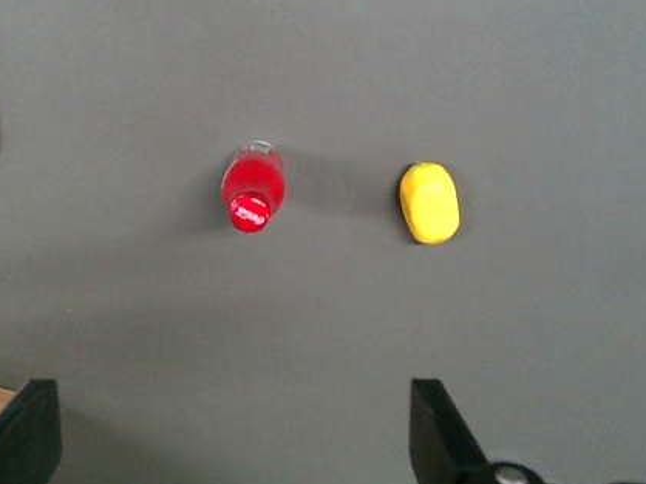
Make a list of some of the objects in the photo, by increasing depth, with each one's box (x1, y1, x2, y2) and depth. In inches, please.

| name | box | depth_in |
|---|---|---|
| red bottle | [221, 141, 286, 233] | 17.8 |
| yellow object | [399, 162, 461, 244] | 22.0 |

